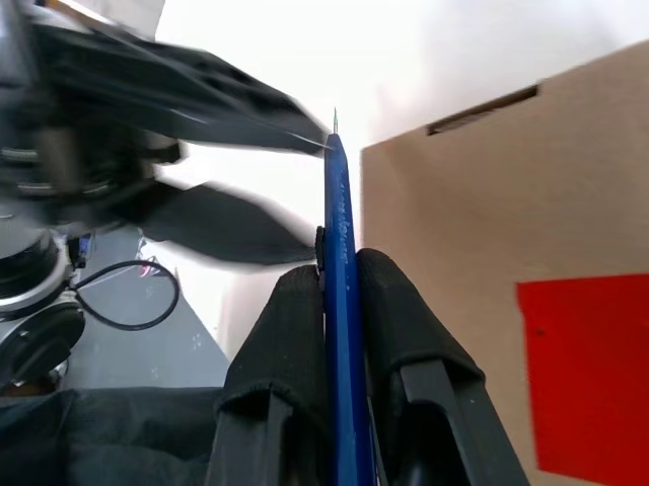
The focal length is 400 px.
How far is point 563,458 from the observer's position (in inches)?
3.74

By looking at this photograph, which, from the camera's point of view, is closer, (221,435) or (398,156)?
(221,435)

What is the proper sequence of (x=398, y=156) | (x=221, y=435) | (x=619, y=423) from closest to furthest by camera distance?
(x=221, y=435)
(x=619, y=423)
(x=398, y=156)

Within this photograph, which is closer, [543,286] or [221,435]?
[221,435]

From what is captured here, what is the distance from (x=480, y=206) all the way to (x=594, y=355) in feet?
0.162

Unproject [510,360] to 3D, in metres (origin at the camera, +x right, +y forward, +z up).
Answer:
(0.053, 0.107, -0.033)

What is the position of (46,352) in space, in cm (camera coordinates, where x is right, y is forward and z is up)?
(-19.0, 27.8, -8.1)

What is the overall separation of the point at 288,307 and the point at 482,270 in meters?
0.070

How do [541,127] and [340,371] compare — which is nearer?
[340,371]

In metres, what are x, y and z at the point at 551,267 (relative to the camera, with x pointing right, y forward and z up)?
(0.062, 0.103, -0.008)

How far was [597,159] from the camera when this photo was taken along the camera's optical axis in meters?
0.098

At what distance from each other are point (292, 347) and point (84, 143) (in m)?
0.094

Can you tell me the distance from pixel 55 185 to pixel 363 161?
0.102 metres

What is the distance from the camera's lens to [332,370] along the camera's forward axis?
0.066 meters

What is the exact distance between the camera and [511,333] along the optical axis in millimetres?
108

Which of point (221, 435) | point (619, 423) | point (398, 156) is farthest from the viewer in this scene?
point (398, 156)

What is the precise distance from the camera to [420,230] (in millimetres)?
133

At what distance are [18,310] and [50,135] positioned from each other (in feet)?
0.674

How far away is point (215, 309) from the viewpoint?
0.337 metres

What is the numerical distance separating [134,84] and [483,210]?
10.3cm

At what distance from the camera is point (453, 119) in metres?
0.134

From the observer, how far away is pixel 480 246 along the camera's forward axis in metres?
0.118

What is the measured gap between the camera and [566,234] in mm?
101
